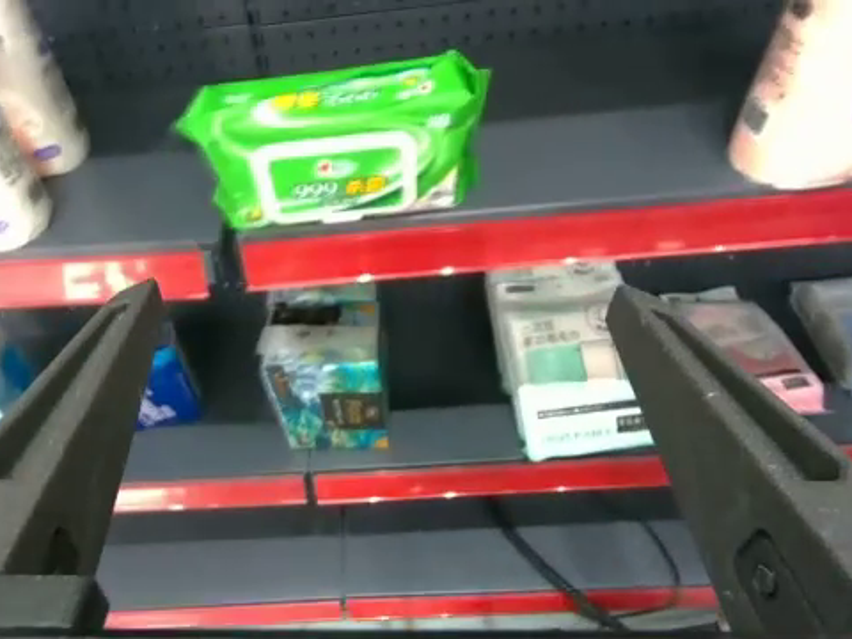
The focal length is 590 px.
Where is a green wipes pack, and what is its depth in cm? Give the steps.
Location: (336, 144)
Endpoints: (210, 163), (474, 125)
Size in pixels = √((474 - 210)² + (163 - 125)²) = 267 px
Actual size ≈ 18.8 cm
Depth = focal length · actual size / size in pixels = 590 · 18.8 / 267 = 41.5 cm
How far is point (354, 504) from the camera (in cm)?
112.1
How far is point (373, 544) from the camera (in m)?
1.078
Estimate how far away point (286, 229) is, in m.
0.460
